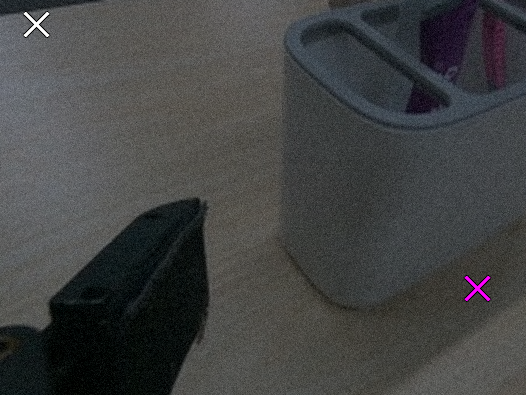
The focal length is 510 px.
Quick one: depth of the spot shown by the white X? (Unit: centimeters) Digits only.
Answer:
41.0
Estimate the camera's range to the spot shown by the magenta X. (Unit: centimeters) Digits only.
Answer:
24.8
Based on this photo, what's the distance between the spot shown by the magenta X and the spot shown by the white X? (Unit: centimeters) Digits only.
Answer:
36.6
